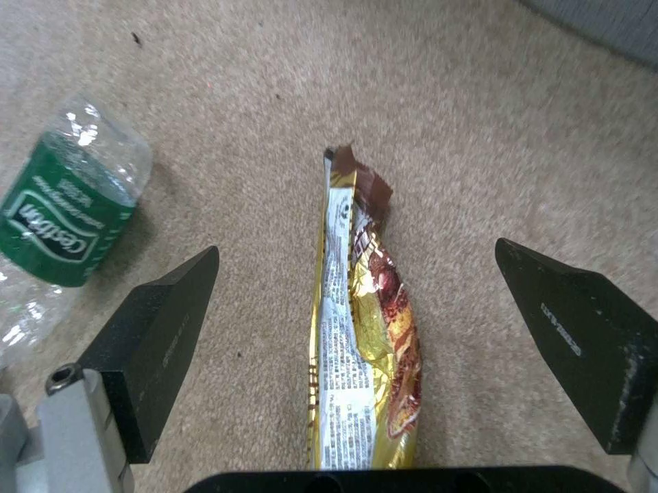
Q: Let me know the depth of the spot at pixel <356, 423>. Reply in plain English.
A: Seen from the camera, the spot at pixel <356, 423> lies at a depth of 18.8 centimeters.
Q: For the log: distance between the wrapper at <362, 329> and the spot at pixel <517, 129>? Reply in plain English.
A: The actual distance between the wrapper at <362, 329> and the spot at pixel <517, 129> is close to 15.1 centimeters.
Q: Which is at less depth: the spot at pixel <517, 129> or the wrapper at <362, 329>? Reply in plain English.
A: From the camera's viewpoint, the closer of the spot at pixel <517, 129> and the wrapper at <362, 329> is the wrapper at <362, 329>.
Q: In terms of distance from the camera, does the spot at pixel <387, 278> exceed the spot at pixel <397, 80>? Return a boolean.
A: False
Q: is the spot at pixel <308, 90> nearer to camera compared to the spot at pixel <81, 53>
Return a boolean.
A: True
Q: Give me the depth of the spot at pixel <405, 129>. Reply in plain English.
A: The spot at pixel <405, 129> sits 24.0 centimeters from the camera.
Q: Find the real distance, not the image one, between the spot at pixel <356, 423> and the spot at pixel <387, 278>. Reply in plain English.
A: Going straight from the spot at pixel <356, 423> to the spot at pixel <387, 278> covers 6.5 centimeters.
